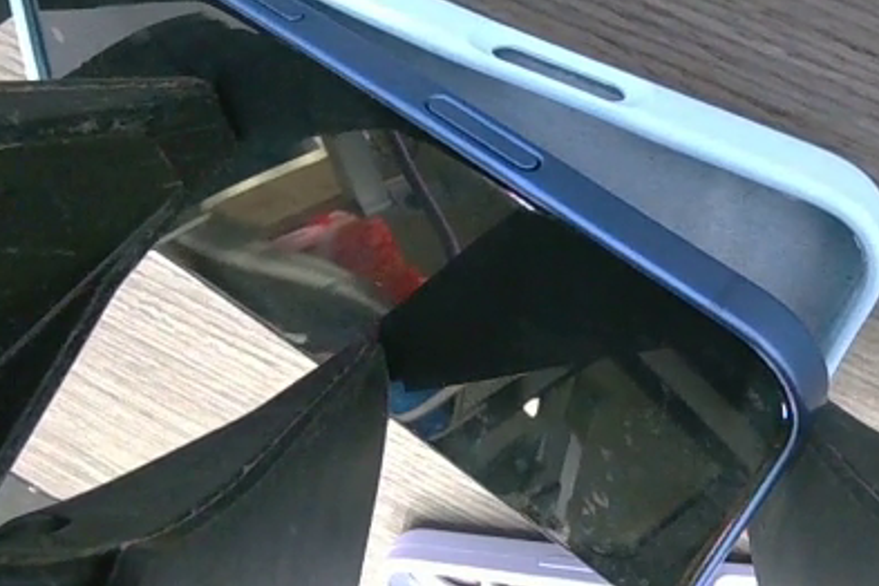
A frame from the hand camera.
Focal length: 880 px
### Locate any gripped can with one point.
This photo doesn't show any gripped can.

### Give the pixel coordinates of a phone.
x=593, y=448

